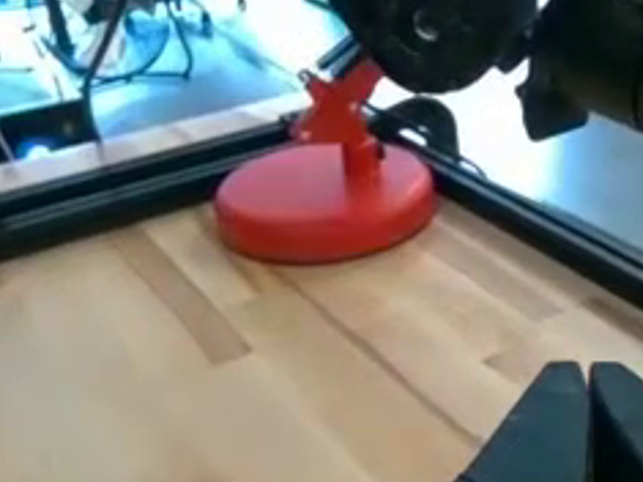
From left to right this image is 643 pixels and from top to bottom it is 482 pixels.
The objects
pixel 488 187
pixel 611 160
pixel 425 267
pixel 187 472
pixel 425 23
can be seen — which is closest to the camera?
pixel 425 23

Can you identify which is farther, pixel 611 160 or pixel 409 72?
pixel 611 160

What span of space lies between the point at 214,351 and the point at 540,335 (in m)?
0.174

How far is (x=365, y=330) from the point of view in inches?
19.44

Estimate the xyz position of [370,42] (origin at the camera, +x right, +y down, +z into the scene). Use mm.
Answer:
(20, -75, 340)

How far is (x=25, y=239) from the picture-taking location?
24.89 inches

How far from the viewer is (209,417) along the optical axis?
1.460ft

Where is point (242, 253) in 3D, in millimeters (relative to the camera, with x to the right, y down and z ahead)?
(-47, 8, 593)

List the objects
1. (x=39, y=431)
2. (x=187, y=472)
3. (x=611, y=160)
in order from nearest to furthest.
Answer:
(x=187, y=472), (x=39, y=431), (x=611, y=160)

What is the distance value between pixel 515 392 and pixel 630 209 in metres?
2.128

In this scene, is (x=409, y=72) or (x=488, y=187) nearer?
(x=409, y=72)

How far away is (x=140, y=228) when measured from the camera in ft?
2.127

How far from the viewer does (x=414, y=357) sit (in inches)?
18.22

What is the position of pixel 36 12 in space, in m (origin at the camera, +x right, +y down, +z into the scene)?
(-1.123, -0.931, 3.965)

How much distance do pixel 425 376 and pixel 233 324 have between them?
0.125 meters

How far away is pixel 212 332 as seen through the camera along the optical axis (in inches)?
20.24

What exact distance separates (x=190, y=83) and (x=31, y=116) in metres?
1.746

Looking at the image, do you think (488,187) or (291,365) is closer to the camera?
(291,365)

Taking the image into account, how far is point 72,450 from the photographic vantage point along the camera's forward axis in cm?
44.0

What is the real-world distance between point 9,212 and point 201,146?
145 mm

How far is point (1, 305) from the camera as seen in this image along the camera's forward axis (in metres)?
0.577

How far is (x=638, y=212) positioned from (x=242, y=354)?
210.4cm

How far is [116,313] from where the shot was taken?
548mm
